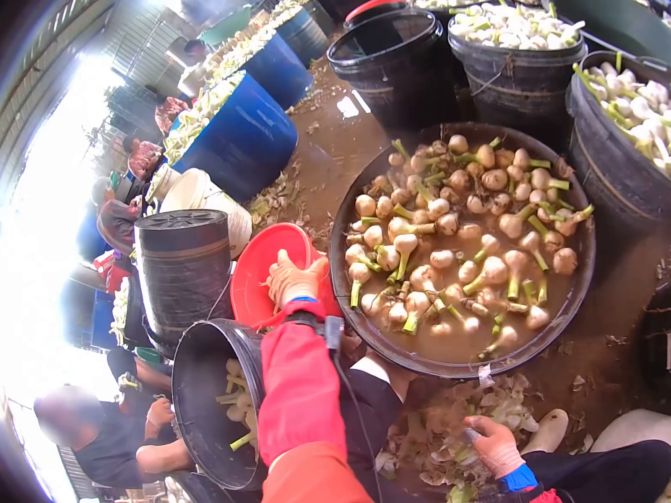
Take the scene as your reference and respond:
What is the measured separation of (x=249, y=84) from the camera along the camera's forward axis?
0.96m

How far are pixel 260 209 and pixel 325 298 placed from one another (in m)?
0.71

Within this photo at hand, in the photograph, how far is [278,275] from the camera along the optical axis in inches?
19.46

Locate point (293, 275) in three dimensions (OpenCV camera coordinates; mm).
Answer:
(-79, 44, 475)

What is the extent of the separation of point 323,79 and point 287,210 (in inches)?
40.13

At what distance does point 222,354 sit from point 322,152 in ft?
3.00

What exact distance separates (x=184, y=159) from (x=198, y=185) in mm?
217

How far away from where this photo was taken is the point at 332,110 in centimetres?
120.7

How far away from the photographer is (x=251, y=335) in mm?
428

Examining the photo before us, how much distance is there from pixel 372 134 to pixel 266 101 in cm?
52.9

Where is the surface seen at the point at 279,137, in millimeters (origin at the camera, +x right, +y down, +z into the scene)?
(-270, -528, 1110)

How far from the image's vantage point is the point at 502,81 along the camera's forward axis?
0.40 metres

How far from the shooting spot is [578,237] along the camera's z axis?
0.36m

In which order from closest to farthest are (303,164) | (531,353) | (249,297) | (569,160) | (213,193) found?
(531,353) → (569,160) → (249,297) → (213,193) → (303,164)

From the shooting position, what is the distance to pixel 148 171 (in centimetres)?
244.8

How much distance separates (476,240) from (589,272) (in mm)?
259

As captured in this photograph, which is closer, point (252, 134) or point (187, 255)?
point (187, 255)

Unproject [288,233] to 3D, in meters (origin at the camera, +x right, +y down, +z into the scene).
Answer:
(-0.119, -0.045, 0.657)

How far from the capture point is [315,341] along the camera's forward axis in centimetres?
35.2

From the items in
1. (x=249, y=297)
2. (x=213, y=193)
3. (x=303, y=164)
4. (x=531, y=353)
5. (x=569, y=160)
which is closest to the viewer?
(x=531, y=353)

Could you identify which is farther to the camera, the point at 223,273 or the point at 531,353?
the point at 223,273

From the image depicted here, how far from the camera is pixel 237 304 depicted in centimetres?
65.9
